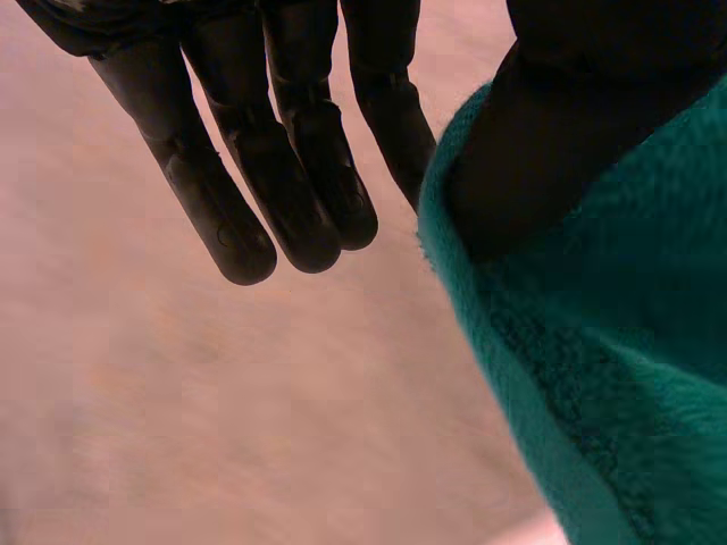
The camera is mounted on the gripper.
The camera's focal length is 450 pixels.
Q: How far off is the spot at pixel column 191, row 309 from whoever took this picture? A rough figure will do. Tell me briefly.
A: Somewhere near 64 centimeters.
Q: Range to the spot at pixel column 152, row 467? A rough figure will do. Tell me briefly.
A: It's roughly 61 centimeters from the lens.
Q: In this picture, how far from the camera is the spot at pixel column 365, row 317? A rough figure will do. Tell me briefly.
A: Estimated at 72 centimeters.
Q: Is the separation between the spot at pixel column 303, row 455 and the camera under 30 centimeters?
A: no
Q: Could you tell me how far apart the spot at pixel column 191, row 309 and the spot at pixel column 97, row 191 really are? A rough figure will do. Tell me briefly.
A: roughly 20 centimeters
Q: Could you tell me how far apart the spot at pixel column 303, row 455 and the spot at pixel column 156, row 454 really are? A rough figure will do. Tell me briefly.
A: Around 20 centimeters.
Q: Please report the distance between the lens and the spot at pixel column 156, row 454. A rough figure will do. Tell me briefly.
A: Roughly 61 centimeters.
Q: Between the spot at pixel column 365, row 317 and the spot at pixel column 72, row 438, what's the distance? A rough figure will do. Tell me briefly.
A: About 44 centimeters, straight-line.
